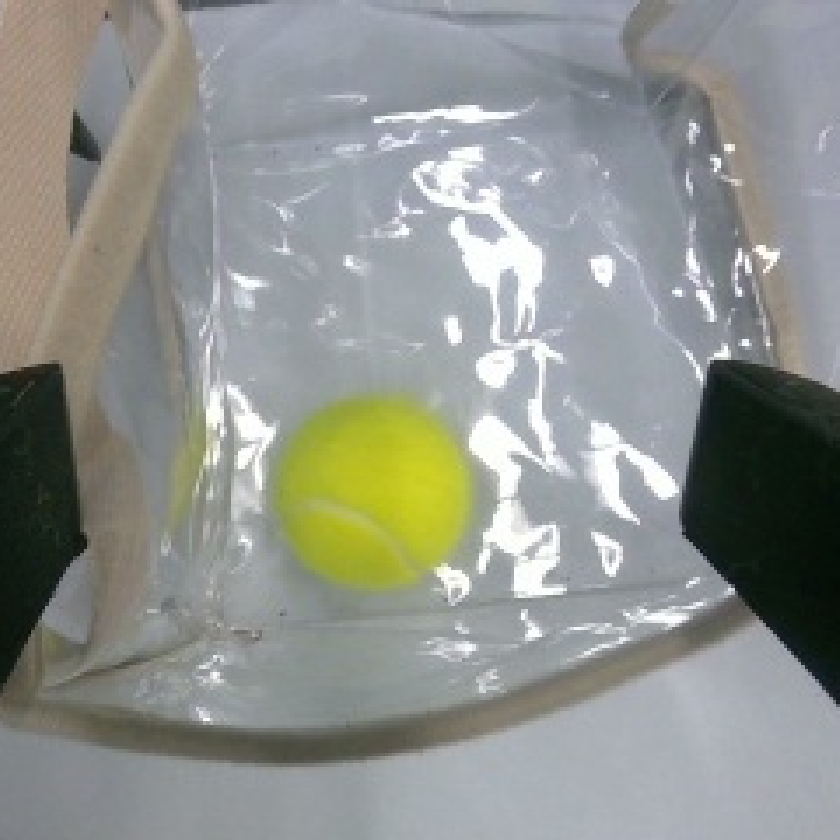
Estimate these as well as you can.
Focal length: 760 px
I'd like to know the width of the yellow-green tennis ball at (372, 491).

7.5 cm

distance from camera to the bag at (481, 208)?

31.7 cm

